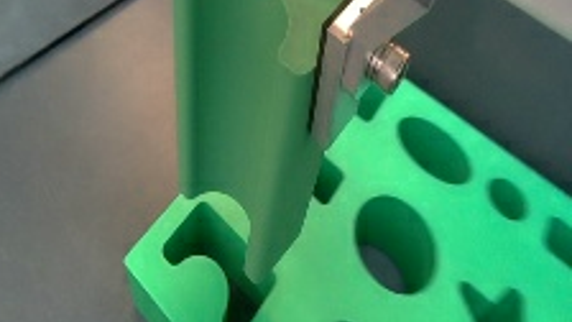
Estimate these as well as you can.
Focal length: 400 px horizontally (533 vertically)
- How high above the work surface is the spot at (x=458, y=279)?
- 50 millimetres
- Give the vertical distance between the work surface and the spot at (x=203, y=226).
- 30 millimetres
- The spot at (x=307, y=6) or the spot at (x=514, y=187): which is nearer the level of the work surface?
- the spot at (x=514, y=187)
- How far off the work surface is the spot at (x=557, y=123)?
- 69 millimetres
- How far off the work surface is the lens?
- 267 millimetres
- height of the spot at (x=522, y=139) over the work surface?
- 47 millimetres
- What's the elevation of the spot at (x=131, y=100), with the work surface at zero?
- 0 millimetres
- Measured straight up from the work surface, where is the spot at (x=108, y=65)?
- 0 millimetres
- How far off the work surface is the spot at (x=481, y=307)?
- 42 millimetres
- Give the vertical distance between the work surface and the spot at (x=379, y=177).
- 50 millimetres
